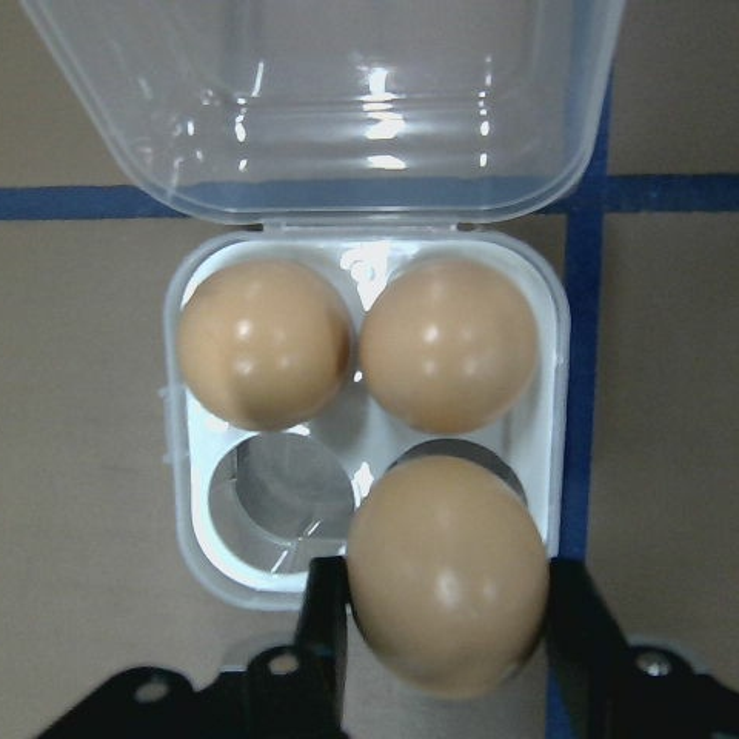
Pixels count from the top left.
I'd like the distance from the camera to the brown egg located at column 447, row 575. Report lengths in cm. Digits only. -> 13.2
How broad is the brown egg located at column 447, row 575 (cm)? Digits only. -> 4.0
